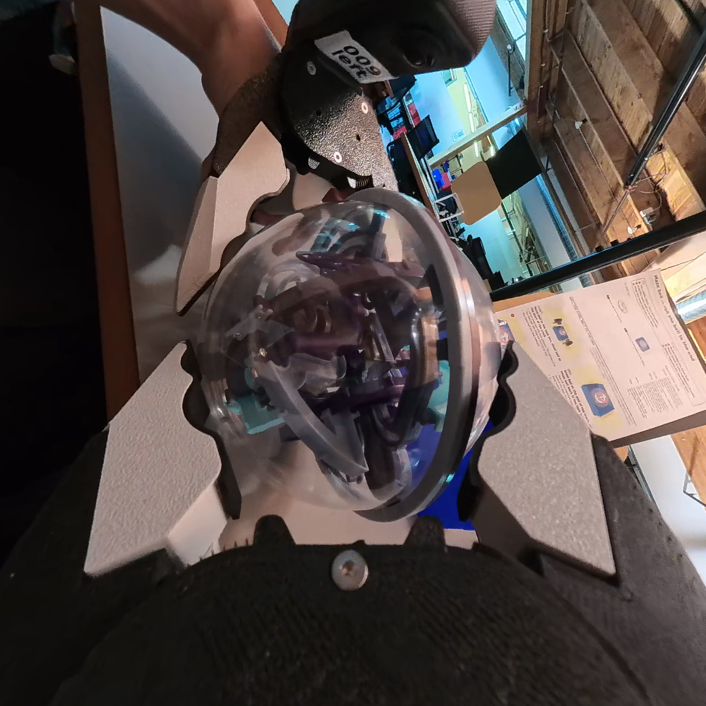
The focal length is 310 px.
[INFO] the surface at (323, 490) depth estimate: 11.7 cm
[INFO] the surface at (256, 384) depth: 11.2 cm
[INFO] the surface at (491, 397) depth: 11.7 cm
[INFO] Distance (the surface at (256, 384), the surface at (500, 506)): 8.4 cm
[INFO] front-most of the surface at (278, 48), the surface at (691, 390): the surface at (278, 48)
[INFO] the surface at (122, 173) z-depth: 17.7 cm
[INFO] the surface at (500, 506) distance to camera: 6.3 cm
